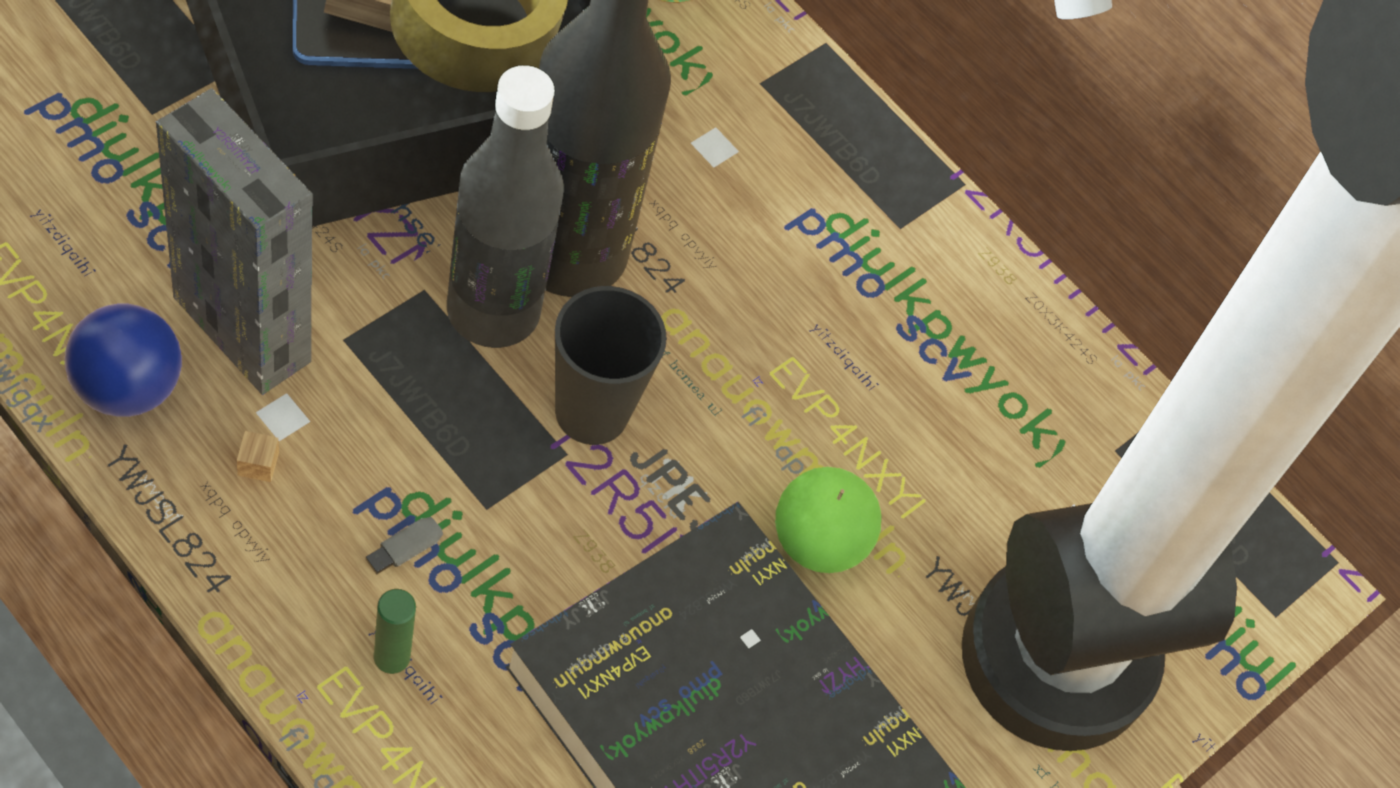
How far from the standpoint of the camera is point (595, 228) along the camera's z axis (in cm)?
132.4

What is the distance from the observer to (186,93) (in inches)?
55.93

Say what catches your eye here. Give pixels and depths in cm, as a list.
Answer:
- block (257, 456): 128.3 cm
- bottle (506, 218): 124.2 cm

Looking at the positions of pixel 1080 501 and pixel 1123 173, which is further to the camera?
pixel 1123 173

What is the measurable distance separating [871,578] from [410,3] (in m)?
0.462

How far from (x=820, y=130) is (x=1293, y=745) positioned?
44.74 inches

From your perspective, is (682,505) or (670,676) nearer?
(670,676)

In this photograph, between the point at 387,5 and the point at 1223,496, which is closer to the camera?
the point at 1223,496

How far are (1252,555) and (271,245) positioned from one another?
641 mm

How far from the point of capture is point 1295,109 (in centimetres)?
161.8

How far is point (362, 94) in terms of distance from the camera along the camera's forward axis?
4.719 ft

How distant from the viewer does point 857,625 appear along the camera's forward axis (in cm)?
131.4

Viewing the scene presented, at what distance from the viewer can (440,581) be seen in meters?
1.285

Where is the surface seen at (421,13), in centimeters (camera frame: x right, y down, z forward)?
(-17.6, -24.0, 137.4)

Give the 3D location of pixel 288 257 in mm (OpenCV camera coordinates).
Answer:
(-229, -76, 1214)

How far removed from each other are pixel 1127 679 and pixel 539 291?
1.384 ft

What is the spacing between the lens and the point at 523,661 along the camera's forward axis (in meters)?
1.231

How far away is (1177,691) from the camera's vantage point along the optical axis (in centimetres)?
132.7
